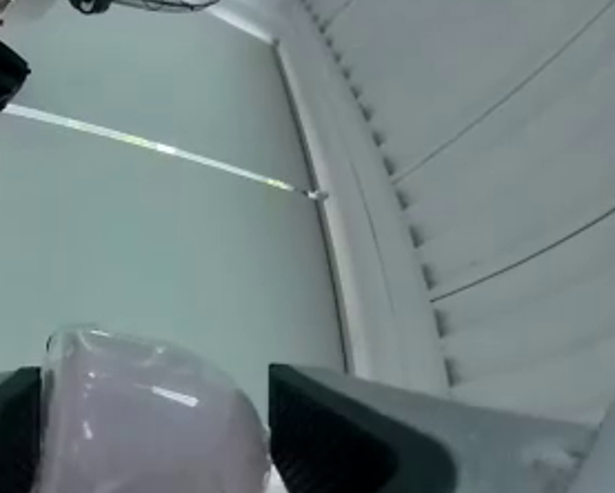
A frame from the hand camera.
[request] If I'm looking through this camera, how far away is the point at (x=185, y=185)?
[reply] Approx. 1.51 metres
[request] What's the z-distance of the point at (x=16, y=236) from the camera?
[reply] Approx. 0.86 metres
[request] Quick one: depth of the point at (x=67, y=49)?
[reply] Approx. 1.32 metres
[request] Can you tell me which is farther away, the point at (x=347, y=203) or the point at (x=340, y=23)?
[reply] The point at (x=340, y=23)
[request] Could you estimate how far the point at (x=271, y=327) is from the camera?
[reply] Approx. 1.52 metres
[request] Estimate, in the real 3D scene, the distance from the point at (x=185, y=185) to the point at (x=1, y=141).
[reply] Approx. 0.87 metres
